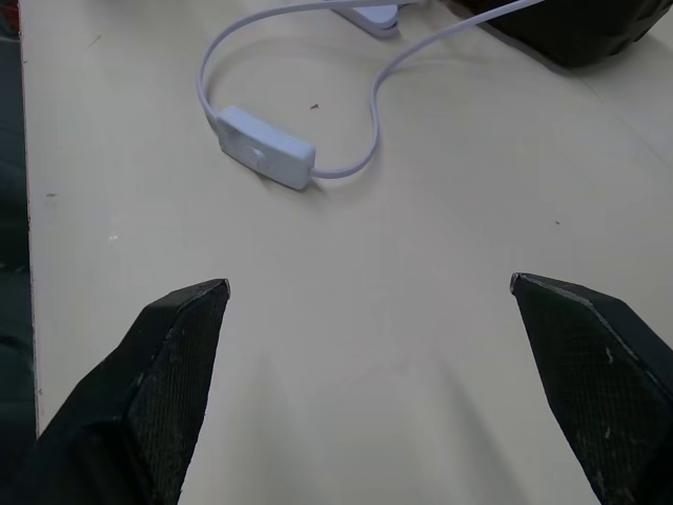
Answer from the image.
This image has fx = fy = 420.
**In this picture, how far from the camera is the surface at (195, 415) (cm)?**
~7.9 centimetres

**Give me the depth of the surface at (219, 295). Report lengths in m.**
~0.096 metres

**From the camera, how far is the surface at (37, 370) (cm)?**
~16.6 centimetres

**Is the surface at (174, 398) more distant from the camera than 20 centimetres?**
no

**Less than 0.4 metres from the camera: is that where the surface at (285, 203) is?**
yes

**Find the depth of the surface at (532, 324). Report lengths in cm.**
~9.3 centimetres

